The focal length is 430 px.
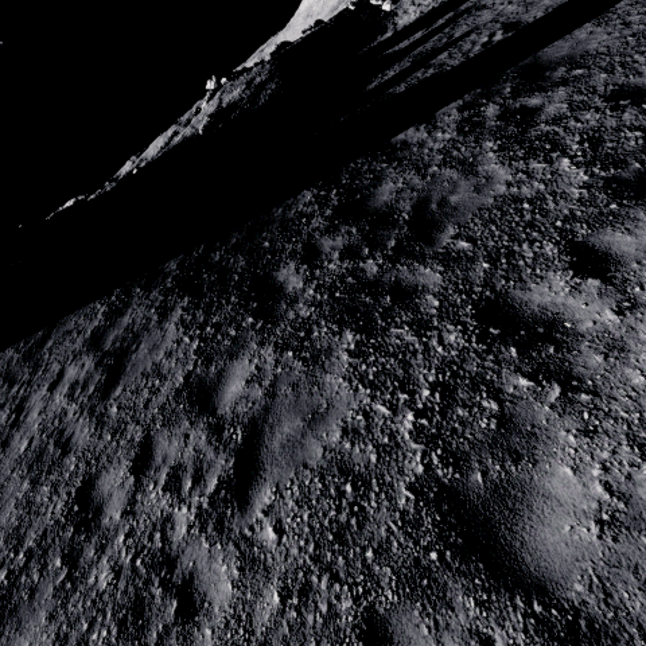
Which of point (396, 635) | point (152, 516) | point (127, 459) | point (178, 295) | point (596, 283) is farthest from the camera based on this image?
point (178, 295)

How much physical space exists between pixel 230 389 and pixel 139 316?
3.91 meters

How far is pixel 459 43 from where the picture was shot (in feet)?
39.3

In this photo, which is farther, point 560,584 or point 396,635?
point 396,635

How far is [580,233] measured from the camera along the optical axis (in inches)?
189

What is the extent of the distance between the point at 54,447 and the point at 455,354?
6669 millimetres

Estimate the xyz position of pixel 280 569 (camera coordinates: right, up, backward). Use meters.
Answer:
(-0.37, -2.18, -3.64)

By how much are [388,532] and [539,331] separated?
2.33 m

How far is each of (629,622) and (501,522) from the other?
0.86 metres

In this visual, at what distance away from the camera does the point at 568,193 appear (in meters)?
5.36

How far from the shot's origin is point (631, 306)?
3.89 meters

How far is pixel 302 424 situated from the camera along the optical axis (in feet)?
15.5

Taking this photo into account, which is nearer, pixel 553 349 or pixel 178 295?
pixel 553 349

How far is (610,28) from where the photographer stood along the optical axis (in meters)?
7.90

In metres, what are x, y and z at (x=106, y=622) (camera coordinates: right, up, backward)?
(-2.24, -3.10, -4.18)

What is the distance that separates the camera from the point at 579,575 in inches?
106

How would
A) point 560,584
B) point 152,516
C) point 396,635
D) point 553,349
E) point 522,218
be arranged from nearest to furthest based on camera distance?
point 560,584 → point 396,635 → point 553,349 → point 152,516 → point 522,218

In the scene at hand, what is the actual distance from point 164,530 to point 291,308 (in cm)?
340

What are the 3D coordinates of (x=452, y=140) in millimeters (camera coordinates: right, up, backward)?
(2248, 3147, -7828)

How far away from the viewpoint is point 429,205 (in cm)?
669

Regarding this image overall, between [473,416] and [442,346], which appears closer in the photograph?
[473,416]

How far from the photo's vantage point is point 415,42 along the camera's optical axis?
15031mm

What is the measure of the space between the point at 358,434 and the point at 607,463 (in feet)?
6.75
